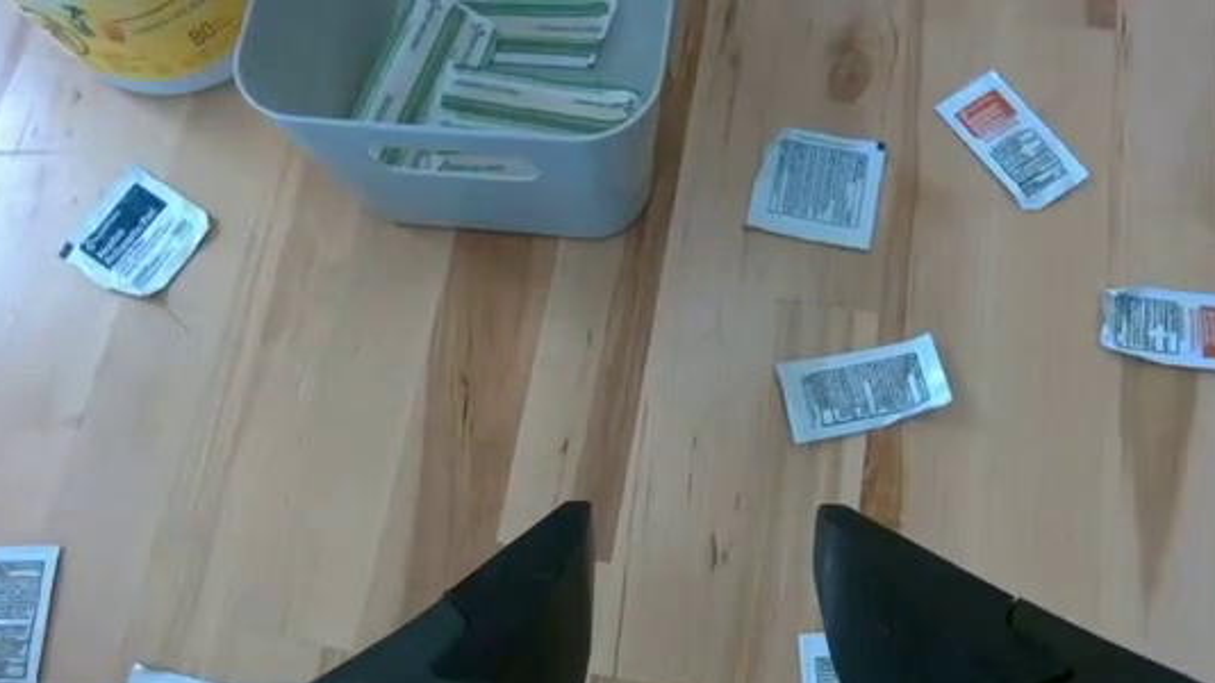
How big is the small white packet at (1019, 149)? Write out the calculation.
Real size ≈ 6.1 cm
Edge pixels: (964, 88), (1060, 195)
Size in pixels = √((1060 − 964)² + (195 − 88)²) = 144 px
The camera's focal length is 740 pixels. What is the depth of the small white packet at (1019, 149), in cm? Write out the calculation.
Distance from the camera = focal length × real size / size in pixels = 740 × 6.1 / 144 = 31.3 cm
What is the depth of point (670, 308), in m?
0.295
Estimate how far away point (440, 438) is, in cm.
28.7
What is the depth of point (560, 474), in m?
0.282
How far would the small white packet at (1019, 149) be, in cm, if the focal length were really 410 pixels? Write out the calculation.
Distance from the camera = focal length × real size / size in pixels = 410 × 6.1 / 144 = 17.4 cm
